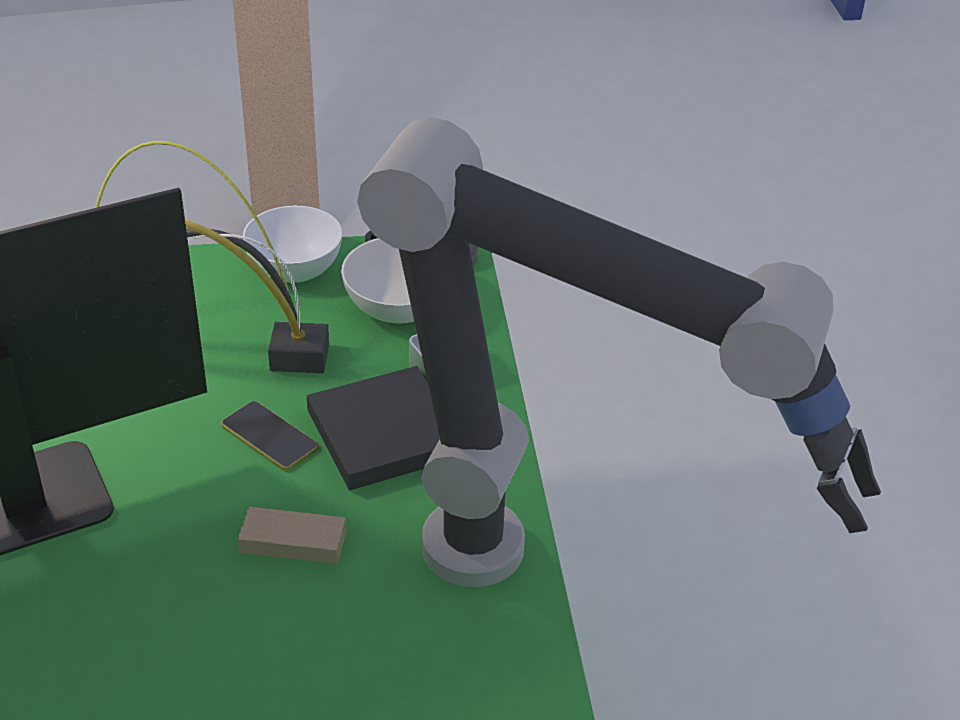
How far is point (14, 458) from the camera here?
6.308 feet

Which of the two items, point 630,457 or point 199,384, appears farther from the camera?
point 630,457

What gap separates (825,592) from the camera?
2883 millimetres

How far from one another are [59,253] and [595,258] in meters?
0.68

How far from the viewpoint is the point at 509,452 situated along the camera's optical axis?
1.83 meters

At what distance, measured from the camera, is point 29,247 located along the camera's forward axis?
1.77m

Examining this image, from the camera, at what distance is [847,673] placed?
2733 mm

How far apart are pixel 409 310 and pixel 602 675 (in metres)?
0.87

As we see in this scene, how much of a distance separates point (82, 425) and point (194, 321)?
21.1 cm

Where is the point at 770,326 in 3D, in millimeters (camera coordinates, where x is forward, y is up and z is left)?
(1534, 35, -306)

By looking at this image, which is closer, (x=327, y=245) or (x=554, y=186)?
(x=327, y=245)

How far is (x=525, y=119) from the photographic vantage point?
4.21 metres

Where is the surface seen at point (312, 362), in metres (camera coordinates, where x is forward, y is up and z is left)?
(2.221, -0.004, 0.256)

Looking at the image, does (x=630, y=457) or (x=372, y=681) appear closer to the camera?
(x=372, y=681)

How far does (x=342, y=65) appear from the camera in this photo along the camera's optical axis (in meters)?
4.42

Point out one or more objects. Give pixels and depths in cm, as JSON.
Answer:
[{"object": "box", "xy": [292, 535], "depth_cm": 194.5}, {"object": "phone", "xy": [270, 435], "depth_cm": 211.9}]

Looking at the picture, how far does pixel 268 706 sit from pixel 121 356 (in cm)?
50.8

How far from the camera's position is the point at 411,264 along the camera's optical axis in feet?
5.39
